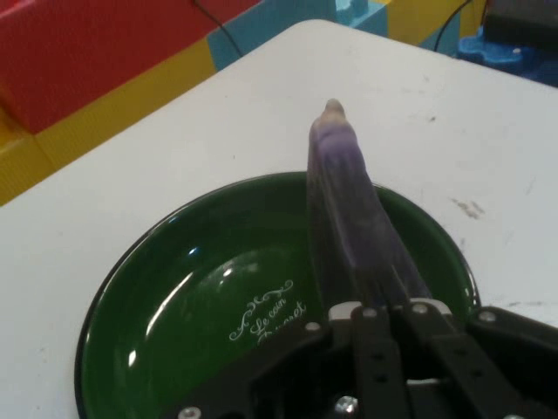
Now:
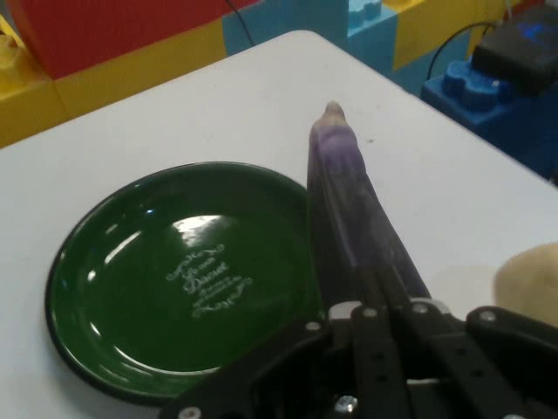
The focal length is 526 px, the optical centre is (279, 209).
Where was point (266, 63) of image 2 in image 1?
[278, 62]
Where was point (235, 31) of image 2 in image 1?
[223, 46]
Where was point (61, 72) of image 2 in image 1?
[41, 124]
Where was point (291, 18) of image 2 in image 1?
[279, 25]
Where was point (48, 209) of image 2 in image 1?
[56, 278]
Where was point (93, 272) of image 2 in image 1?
[133, 351]
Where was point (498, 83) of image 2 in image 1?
[519, 50]
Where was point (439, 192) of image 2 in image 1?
[543, 163]
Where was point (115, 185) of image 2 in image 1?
[134, 232]
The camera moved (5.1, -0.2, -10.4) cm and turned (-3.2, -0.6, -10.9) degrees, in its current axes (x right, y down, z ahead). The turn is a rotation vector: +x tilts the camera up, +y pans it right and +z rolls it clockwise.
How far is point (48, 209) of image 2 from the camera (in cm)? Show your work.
In image 1: (56, 278)
Lens distortion: small
With the camera's turn undone = (56, 278) rotated by (3.2, 0.6, 10.9) degrees = (57, 206)
Shift in x = 57 - 48 = 9 px, too small to triangulate
Depth by eye ≈ 48.8 cm
